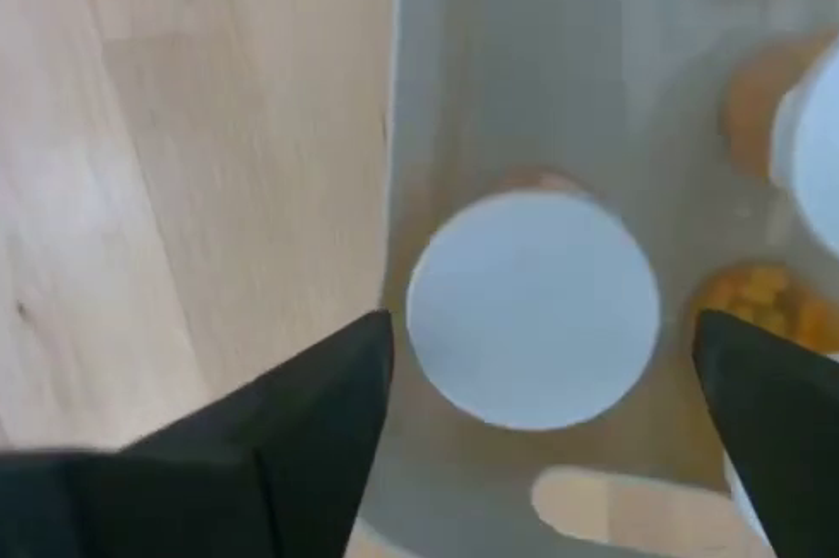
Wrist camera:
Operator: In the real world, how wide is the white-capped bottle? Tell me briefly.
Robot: Best guess: 42 mm.
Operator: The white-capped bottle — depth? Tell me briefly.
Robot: Close to 92 mm.
